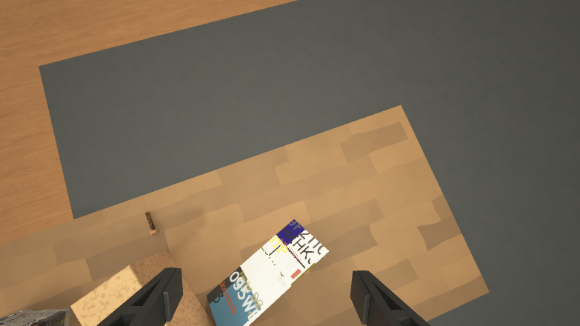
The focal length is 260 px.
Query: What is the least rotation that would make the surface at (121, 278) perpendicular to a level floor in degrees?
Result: 90 degrees
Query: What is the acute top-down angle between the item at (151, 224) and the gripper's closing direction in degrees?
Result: 66 degrees
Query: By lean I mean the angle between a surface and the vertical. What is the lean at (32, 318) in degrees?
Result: 0 degrees
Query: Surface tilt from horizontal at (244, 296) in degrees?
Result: 52 degrees
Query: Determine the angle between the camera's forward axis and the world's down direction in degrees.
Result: 14 degrees
